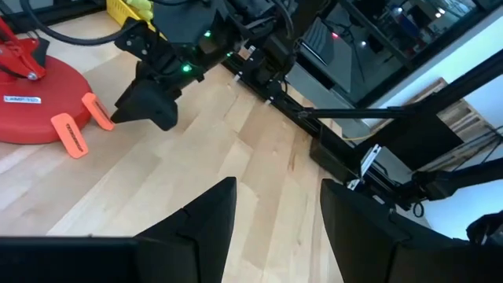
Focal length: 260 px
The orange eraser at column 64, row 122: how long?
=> 6.0 cm
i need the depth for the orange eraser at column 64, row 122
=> 32.1 cm
